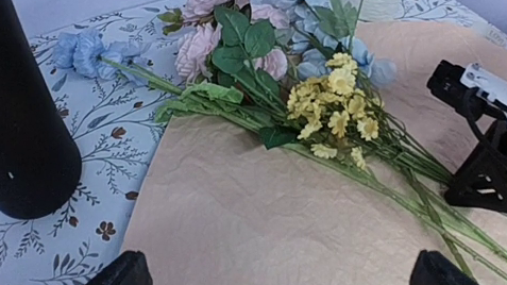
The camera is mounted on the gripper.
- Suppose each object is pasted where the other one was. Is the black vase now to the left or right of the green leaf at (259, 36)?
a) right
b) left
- a)
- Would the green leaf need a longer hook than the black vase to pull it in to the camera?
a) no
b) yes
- b)
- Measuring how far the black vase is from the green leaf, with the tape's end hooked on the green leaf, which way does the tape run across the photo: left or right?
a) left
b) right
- a)
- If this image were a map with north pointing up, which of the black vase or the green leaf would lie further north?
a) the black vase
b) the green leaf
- b)
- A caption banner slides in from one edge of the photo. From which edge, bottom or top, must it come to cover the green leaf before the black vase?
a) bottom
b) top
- b)
